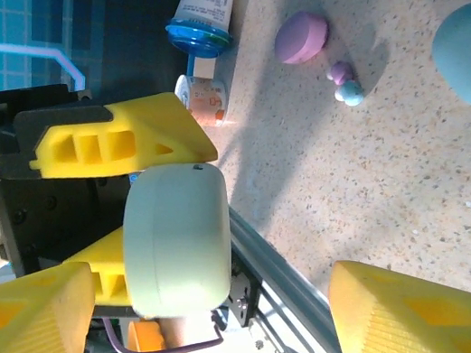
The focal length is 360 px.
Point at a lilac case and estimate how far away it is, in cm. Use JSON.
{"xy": [301, 37], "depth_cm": 32.1}
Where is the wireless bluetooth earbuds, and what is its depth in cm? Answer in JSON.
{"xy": [340, 72], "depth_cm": 29.1}
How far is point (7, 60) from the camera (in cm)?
63.7
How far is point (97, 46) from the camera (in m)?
0.683
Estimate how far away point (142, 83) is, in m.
0.730
